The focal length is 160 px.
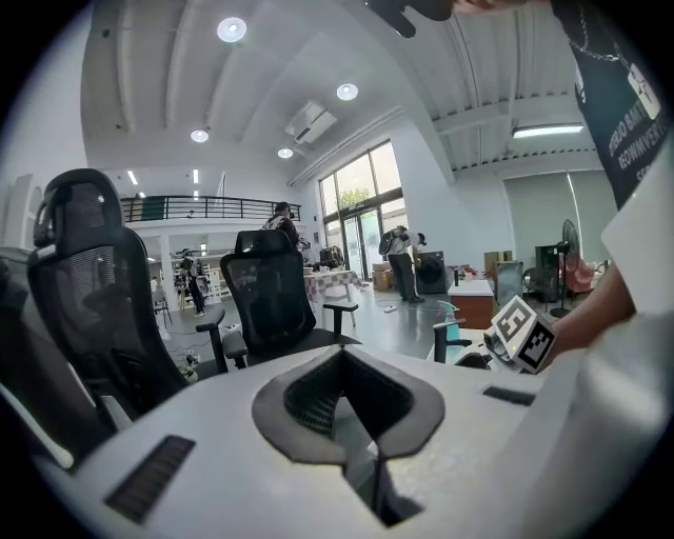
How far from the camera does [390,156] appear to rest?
419.9 cm

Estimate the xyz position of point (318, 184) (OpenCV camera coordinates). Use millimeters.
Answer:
(-801, -3425, 6075)

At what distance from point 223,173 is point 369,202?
17.988ft

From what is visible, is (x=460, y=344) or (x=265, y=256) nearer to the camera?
(x=460, y=344)

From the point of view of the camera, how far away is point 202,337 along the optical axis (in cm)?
190.6

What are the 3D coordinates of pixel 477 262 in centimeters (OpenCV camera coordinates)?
(311.3, -12.2, 289.6)

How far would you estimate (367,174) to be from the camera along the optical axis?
4.835 m

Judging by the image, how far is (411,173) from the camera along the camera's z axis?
3.615 m

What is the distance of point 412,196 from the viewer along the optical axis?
12.186ft

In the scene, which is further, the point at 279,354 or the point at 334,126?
the point at 334,126

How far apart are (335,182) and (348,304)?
5.966 meters

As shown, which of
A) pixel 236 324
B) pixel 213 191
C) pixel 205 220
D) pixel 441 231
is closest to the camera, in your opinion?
pixel 236 324

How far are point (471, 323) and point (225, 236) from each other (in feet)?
22.211

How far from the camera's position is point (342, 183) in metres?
5.518

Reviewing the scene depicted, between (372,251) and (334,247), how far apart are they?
1359mm

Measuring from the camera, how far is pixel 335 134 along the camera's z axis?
447.7 centimetres

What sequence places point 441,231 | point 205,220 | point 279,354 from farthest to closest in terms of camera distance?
point 205,220
point 441,231
point 279,354

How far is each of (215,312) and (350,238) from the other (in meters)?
5.266

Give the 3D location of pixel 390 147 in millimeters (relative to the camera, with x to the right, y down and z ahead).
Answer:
(1617, -3745, 4139)

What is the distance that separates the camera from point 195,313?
3.173 m

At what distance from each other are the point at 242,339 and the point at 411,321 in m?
2.022

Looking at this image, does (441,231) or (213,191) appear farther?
(213,191)

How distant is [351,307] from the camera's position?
0.817 metres
